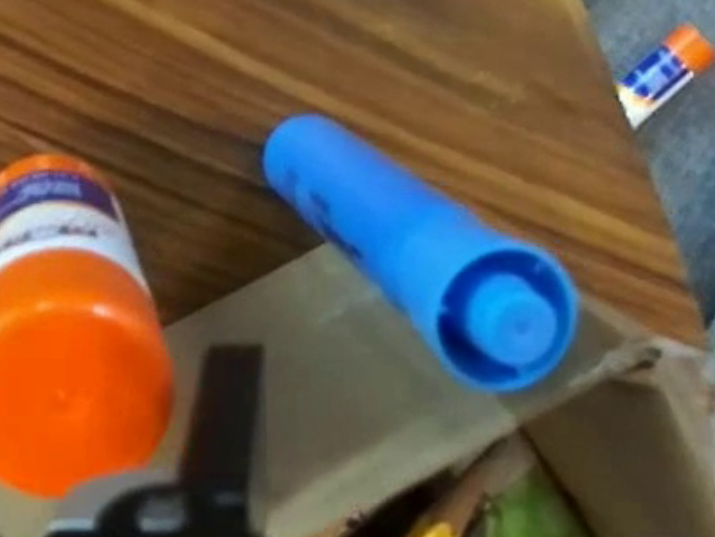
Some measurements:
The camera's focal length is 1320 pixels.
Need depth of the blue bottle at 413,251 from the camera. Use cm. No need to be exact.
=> 17 cm
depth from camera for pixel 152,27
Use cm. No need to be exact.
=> 25 cm
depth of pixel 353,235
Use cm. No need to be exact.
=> 20 cm
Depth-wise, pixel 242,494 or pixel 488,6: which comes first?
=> pixel 242,494
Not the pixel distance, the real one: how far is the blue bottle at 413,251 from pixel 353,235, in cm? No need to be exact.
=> 3 cm
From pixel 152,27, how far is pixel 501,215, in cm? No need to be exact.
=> 8 cm
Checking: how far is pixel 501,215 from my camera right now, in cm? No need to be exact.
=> 27 cm
